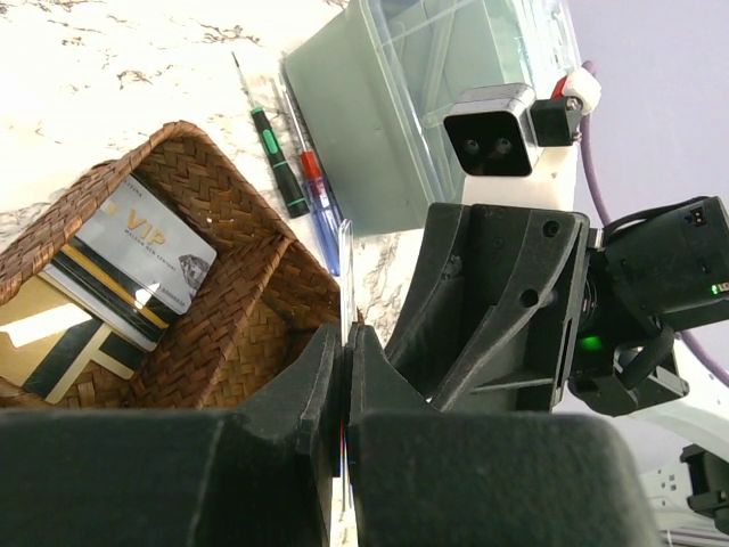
* **the spot at [199, 494] z distance from camera:** 34 mm
* **the spot at [87, 205] / the spot at [263, 377] distance:** 194 mm
* **the spot at [87, 205] depth from viewpoint:** 188 mm
